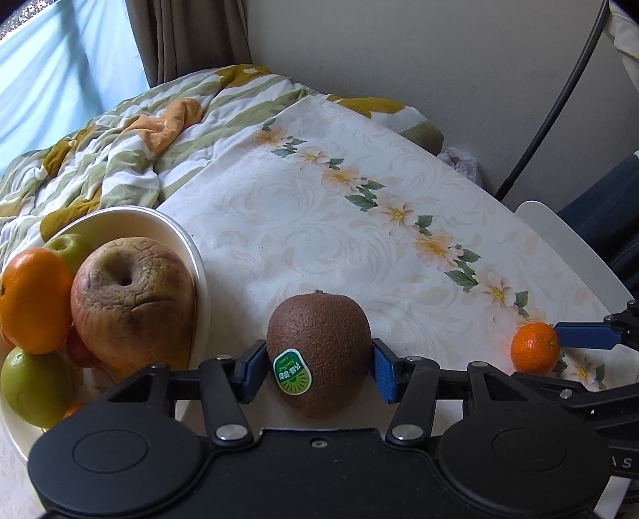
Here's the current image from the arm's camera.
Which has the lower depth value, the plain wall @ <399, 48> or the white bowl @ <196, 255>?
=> the white bowl
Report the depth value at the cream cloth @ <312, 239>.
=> 0.205m
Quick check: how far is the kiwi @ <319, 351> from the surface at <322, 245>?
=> 0.095m
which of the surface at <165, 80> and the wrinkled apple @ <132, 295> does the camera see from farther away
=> the surface at <165, 80>
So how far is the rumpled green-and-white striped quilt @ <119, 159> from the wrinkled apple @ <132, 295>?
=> 0.554m
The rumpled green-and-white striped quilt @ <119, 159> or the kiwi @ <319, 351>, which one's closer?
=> the kiwi
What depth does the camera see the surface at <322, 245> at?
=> 0.202m
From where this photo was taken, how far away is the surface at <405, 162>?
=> 0.243m
